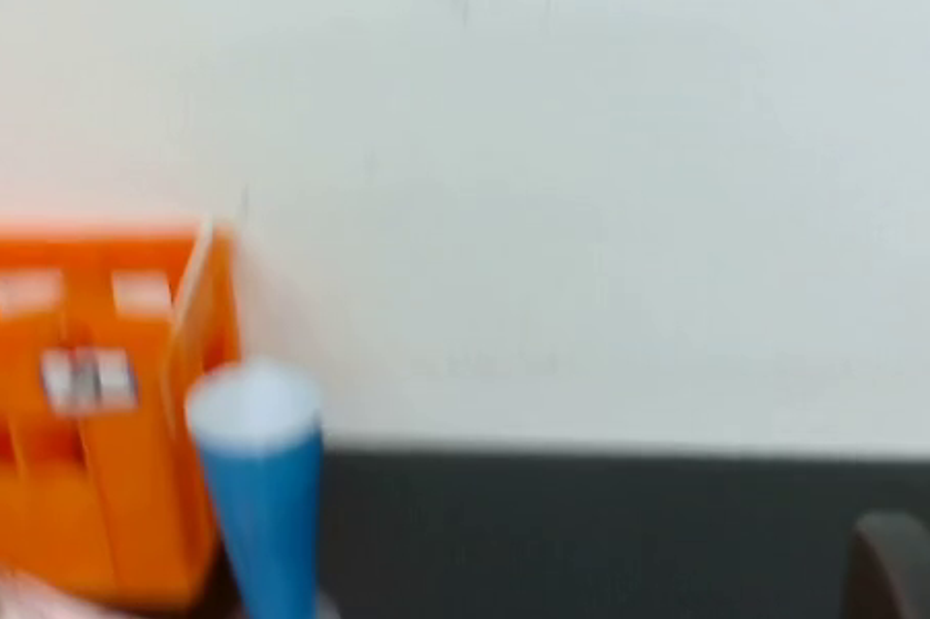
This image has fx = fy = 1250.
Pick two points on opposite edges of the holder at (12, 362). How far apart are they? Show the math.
Physical size ≈ 17.7 cm
Opposite edges: (12, 234), (12, 570)
Size in the image = 570 − 234 = 336 px
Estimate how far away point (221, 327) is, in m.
0.642
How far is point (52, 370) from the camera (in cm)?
52.9
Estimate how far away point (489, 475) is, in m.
0.660
